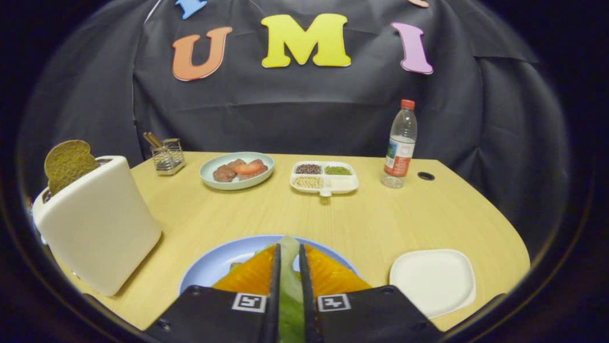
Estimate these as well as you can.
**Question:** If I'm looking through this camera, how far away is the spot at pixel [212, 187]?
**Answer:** approx. 42.0 cm

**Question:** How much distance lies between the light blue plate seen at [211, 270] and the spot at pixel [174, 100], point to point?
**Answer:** approx. 82.2 cm

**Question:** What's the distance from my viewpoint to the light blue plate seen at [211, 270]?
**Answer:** approx. 18.3 cm

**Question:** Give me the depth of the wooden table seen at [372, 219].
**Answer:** approx. 31.8 cm

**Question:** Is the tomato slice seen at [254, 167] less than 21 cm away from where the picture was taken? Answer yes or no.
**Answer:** no

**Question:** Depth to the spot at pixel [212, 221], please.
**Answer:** approx. 30.3 cm

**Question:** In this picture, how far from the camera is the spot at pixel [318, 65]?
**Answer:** approx. 60.9 cm

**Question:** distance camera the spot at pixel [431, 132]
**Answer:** approx. 68.3 cm

